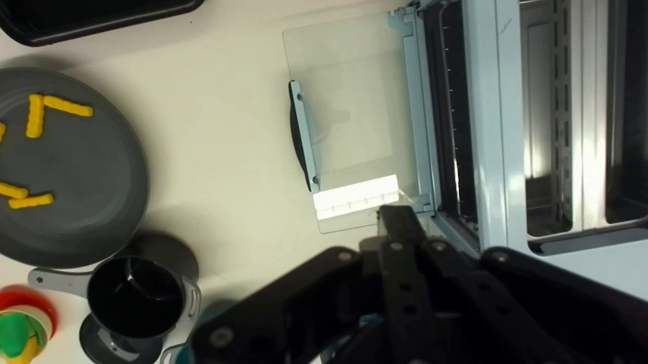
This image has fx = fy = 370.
what is distance of the spot at pixel (296, 291) to the camera
Use cm.
Roughly 10 centimeters from the viewpoint.

Of the spot at pixel (466, 23) and the spot at pixel (113, 158), which lies nearer to the camera?
I'd say the spot at pixel (466, 23).

depth of the spot at pixel (181, 169)
Use cm.
Its depth is about 49 centimeters.

I want to know how far the spot at pixel (290, 177) is from the camera. Use cm.
Estimated at 49 centimeters.

Taking 24 centimeters as the threshold, is the spot at pixel (44, 54) beyond it from the camera?
yep

